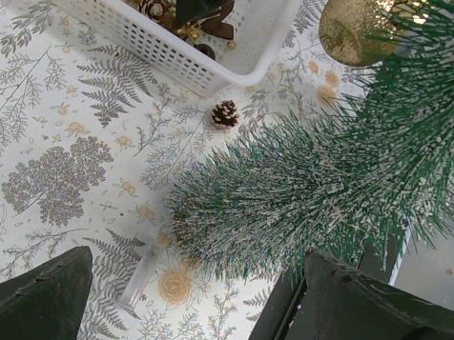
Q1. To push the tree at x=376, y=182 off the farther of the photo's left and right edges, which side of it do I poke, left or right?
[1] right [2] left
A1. [1]

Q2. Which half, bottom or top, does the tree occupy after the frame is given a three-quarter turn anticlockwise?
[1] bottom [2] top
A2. [1]

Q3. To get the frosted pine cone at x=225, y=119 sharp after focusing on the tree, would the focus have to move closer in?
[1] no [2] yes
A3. [1]

